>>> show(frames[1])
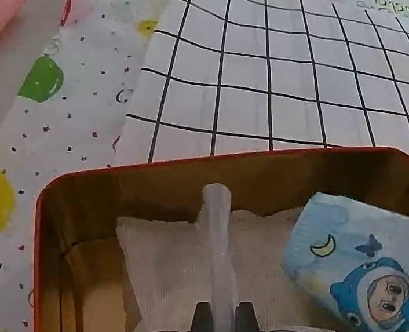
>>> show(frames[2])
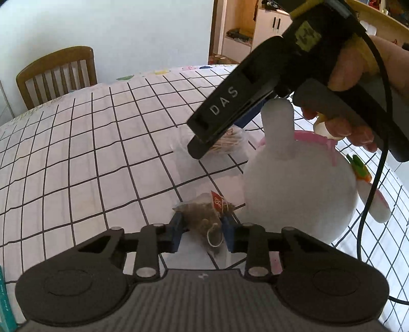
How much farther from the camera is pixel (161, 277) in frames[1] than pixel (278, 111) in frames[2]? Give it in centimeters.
7.7 cm
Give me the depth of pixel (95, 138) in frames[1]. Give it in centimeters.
28.6 cm
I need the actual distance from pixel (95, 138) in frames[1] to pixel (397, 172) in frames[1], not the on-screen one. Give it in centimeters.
19.0 cm
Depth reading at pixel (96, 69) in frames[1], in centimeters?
33.9 cm
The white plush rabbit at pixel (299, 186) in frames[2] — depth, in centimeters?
11.2 cm
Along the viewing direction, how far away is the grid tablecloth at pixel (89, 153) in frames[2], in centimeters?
21.2 cm
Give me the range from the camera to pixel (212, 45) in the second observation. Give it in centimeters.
255.4 cm
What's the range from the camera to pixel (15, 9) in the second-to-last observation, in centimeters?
37.1 cm
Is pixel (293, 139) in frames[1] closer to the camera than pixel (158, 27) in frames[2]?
yes
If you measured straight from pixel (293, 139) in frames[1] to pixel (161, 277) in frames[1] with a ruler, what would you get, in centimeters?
15.2 cm
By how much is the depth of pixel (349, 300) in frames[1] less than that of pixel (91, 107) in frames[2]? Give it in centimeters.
13.0 cm
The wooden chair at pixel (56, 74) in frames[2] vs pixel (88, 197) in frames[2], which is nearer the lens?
pixel (88, 197) in frames[2]
